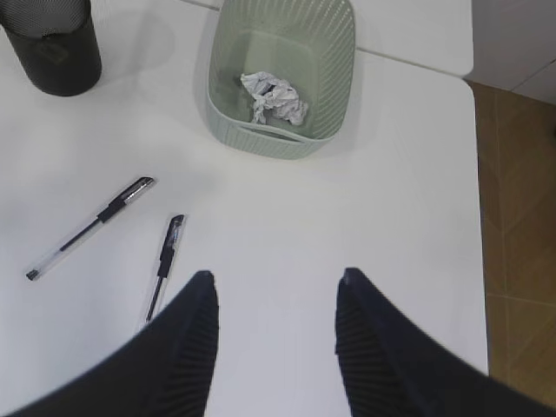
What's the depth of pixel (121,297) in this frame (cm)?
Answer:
about 42.6 centimeters
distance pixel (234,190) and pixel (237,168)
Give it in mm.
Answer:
about 28 millimeters
